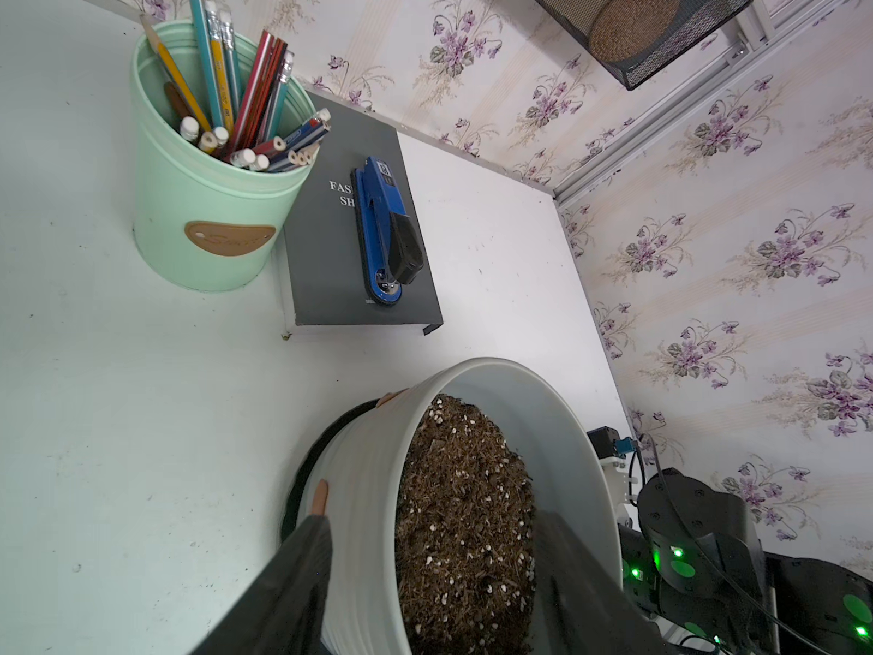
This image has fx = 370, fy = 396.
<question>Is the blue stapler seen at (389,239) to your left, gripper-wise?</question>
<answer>yes</answer>
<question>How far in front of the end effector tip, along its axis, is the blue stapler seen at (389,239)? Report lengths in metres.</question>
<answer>0.297 metres</answer>
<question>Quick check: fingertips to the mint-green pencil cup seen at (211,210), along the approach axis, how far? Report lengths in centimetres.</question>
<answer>17.6 centimetres</answer>
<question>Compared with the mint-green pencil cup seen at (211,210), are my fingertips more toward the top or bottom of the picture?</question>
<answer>bottom</answer>
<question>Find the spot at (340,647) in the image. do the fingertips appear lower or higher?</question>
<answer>higher</answer>
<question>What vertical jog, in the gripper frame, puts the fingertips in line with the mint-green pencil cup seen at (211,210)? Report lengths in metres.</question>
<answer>up: 0.043 metres</answer>
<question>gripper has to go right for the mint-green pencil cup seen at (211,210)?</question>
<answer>no</answer>
